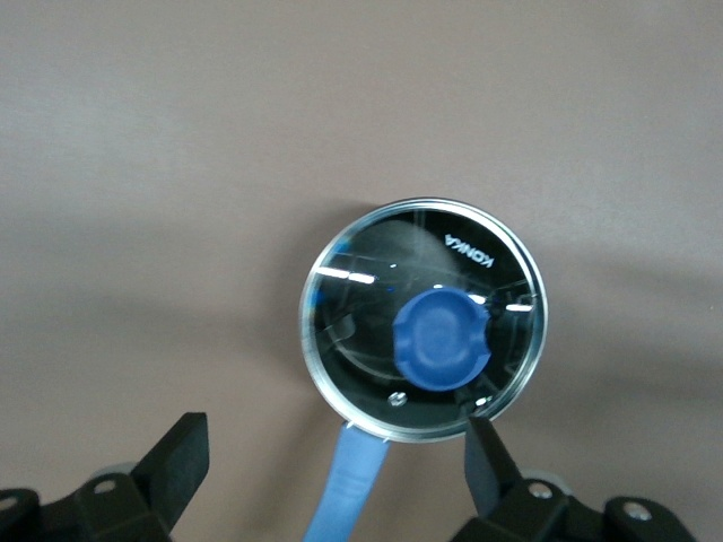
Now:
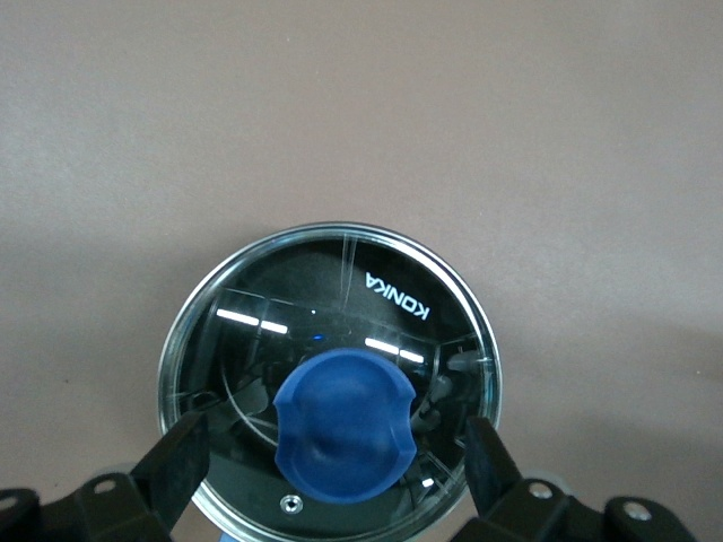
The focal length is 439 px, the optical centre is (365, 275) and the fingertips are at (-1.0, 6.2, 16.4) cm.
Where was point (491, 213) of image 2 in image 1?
[534, 182]
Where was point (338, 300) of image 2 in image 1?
[412, 256]
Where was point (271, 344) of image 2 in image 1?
[361, 291]
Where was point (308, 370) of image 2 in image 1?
[416, 302]
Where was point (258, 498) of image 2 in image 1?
[366, 402]
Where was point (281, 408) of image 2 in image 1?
[398, 328]
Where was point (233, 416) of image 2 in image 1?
[329, 341]
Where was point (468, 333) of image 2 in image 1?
[521, 278]
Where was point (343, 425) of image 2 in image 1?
[439, 338]
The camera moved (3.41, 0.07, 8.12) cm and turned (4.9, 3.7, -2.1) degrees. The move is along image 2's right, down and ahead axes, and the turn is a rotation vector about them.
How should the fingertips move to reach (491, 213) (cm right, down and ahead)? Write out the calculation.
Same point in image 1: (534, 182)
Lens distortion: small, but the parallax is too slight for a reliable depth
Depth ~ 31.4 cm
Right of the camera = (x - centre x) * depth / focal length = (491 - 365) * 31.4 / 439 = 9.0 cm
Down from the camera = (y - centre y) * depth / focal length = (213 - 275) * 31.4 / 439 = -4.4 cm
From the fingertips = (right, down, depth) - fingertips = (9.0, -4.4, 31.4) - (-1.0, 6.2, 16.4) = (10.0, -10.6, 15.0) cm
Between the fingers? no
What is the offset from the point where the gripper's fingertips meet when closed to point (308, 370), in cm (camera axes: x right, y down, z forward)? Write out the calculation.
Same point in image 1: (416, 302)
Lens distortion: small
With the camera's turn undone = (416, 302) rotated by (-4.9, -3.7, 2.1) degrees = (386, 341)
Disparity in x = 386 - 308 = 78 px
Pixels from centre = 386 - 365 = 21 px
Depth = (focal length * move right - pixels from centre * move ahead) / disparity = (439 * 3.41 - 21 * 8.12) / 78 = (1496.99 - 170.52) / 78 = 1326.47 / 78 = 17.0 cm
Right of the camera = (x - centre x) * depth / focal length = (308 - 365) * 17.0 / 439 = -2.2 cm
Down from the camera = (y - centre y) * depth / focal length = (370 - 275) * 17.0 / 439 = 3.7 cm
From the fingertips = (right, down, depth) - fingertips = (-2.2, 3.7, 17.0) - (-1.0, 6.2, 16.4) = (-1.2, -2.5, 0.6) cm
Between the fingers? no
